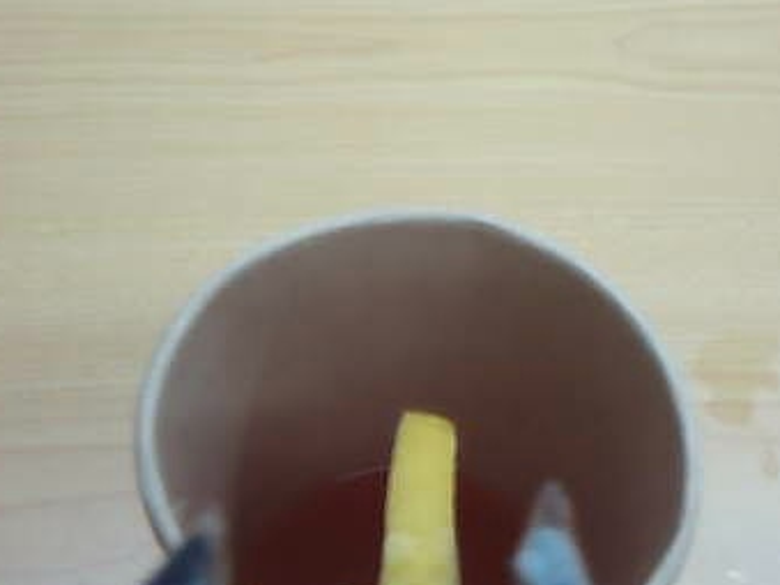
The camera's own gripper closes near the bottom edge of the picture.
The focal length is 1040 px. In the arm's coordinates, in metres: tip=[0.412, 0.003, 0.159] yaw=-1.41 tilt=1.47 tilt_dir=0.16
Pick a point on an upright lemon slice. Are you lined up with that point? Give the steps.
Upright lemon slice: pixel (419, 560)
Going straight down, the gripper lands at: (363, 580)
Offset right in the image ≈ 0.005 m
Offset up in the image ≈ 0.001 m
Image right, in the arm's axes = (cos(yaw), sin(yaw)) = (cos(-1.41), sin(-1.41)) = (0.160, -0.987)
Image up, in the arm's axes = (-sin(yaw), cos(yaw)) = (0.987, 0.160)
Move = offset right · image right + offset up · image up = 0.005 · (0.160, -0.987) + 0.001 · (0.987, 0.160) = (0.002, -0.005) m
New position = tip + move = (0.412, 0.003) + (0.002, -0.005) = (0.414, -0.002) m
Distance to move = √(0.002² + (-0.005)²) = 0.005 m
Lined up (within 0.02 m)? 0.005 < 0.02, so yes
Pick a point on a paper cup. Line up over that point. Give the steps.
Paper cup: pixel (413, 300)
Going straight down, the gripper lands at: (363, 580)
Offset right in the image ≈ 0.001 m
Offset up in the image ≈ 0.074 m
Image right, in the arm's axes = (cos(yaw), sin(yaw)) = (cos(-1.41), sin(-1.41)) = (0.160, -0.987)
Image up, in the arm's axes = (-sin(yaw), cos(yaw)) = (0.987, 0.160)
Move = offset right · image right + offset up · image up = 0.001 · (0.160, -0.987) + 0.074 · (0.987, 0.160) = (0.073, 0.011) m
New position = tip + move = (0.412, 0.003) + (0.073, 0.011) = (0.485, 0.014) m
Distance to move = √(0.073² + 0.011²) = 0.074 m
Lined up to begin with (within 0.02 m)? 0.074 ≥ 0.02, so no
